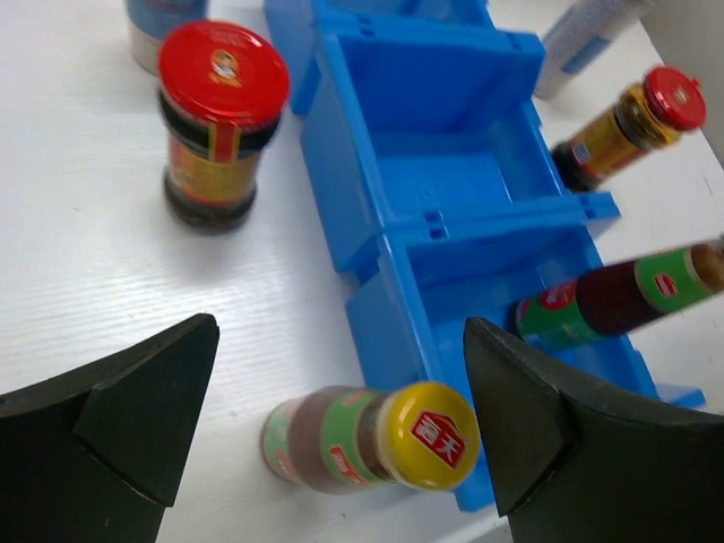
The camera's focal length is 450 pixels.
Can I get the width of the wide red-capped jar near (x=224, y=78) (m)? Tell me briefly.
Just about 0.057 meters.

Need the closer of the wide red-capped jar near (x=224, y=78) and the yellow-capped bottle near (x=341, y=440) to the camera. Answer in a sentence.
The yellow-capped bottle is closer to the camera.

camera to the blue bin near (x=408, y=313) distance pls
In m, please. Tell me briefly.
Close to 0.239 meters.

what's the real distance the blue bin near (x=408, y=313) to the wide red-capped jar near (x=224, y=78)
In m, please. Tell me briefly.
Just about 0.153 meters.

